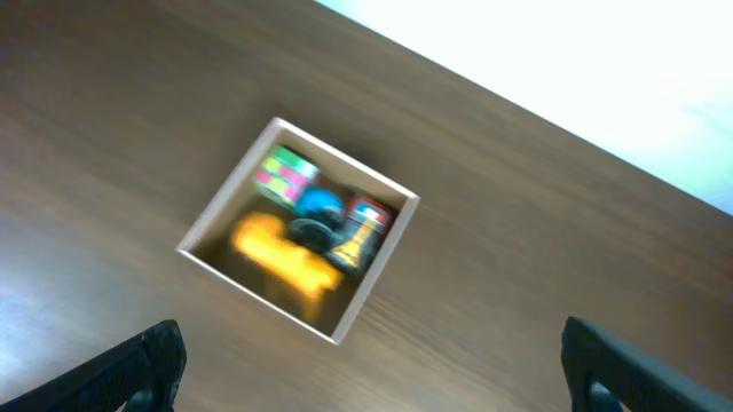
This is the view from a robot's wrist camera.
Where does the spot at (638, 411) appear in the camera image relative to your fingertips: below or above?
Below
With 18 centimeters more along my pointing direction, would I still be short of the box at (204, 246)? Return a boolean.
True
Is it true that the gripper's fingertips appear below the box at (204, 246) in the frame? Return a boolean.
True
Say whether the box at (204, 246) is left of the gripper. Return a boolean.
True
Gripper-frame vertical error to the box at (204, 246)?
Down: 15.8 centimeters
